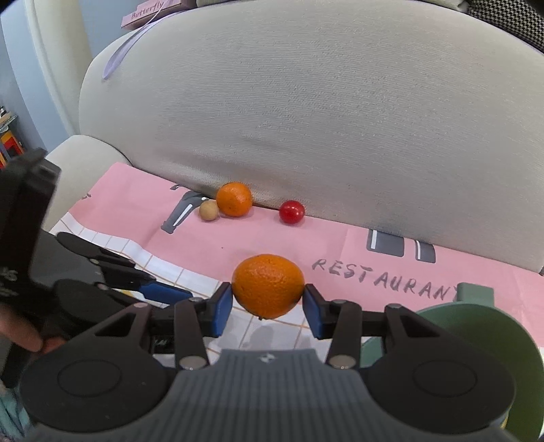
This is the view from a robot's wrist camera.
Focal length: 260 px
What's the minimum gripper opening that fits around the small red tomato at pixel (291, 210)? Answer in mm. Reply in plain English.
31 mm
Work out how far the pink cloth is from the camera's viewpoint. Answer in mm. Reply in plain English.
355 mm, roughly.
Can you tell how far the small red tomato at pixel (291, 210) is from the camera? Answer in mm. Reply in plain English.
Estimated at 302 mm.
